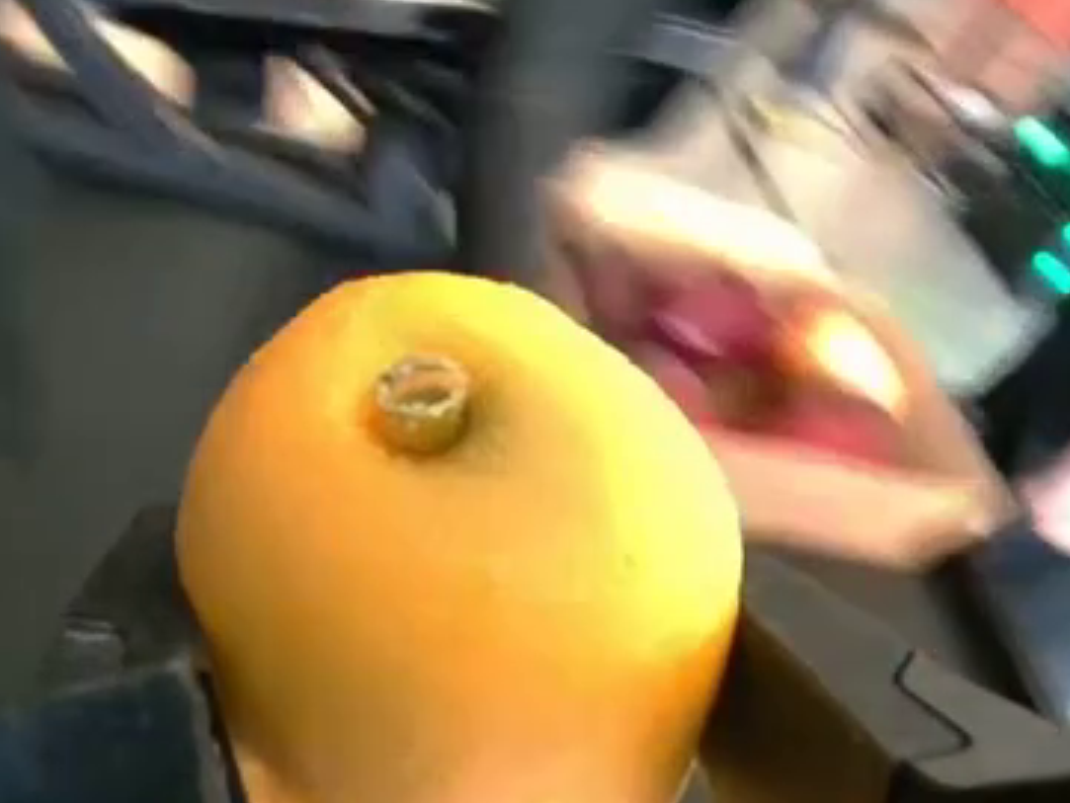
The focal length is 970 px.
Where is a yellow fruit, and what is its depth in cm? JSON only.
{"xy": [463, 558], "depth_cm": 7.5}
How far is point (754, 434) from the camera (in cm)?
55.9
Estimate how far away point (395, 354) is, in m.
0.085
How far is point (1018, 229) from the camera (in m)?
3.322
